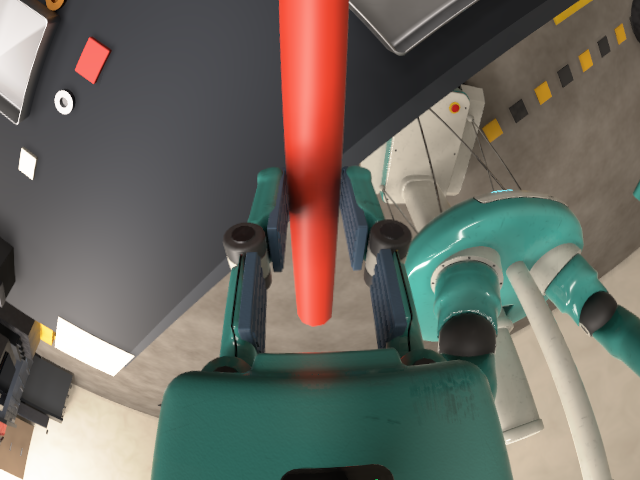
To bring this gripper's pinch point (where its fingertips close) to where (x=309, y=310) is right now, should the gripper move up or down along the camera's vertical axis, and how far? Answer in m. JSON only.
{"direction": "down", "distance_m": 0.062}

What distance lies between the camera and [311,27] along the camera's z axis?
85 mm

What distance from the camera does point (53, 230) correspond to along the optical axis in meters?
0.503

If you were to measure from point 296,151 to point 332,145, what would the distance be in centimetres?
1.5

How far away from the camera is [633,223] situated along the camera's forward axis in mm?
1740

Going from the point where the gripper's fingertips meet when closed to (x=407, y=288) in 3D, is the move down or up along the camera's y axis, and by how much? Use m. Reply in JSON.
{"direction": "down", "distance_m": 0.031}

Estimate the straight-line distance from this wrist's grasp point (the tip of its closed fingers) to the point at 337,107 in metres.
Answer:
0.045

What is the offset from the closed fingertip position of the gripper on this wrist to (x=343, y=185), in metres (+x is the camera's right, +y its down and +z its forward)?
(0.013, -0.009, -0.001)

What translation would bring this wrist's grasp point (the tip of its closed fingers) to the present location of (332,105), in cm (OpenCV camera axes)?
(0.7, -3.5, -2.9)

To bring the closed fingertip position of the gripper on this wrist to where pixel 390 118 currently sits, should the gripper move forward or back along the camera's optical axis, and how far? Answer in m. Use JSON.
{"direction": "forward", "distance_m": 0.265}

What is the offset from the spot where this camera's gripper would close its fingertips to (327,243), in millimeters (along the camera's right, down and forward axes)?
(6, 17, 20)

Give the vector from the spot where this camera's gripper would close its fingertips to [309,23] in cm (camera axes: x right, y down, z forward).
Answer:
(-0.1, -5.7, -5.2)

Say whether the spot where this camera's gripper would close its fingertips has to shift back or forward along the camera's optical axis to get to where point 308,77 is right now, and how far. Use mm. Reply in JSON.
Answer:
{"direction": "back", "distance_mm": 38}

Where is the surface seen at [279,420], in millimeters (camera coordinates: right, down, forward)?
(-7, 32, 47)

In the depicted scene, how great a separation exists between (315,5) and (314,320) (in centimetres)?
18.2

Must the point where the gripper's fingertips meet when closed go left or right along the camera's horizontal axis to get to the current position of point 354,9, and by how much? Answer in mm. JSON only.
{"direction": "right", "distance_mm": 40}

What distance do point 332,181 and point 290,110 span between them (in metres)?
0.037

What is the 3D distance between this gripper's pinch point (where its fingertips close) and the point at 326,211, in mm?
8

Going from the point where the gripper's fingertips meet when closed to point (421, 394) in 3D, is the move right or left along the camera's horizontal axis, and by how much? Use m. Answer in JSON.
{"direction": "right", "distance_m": 0.021}

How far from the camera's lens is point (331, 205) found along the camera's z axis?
0.462 feet
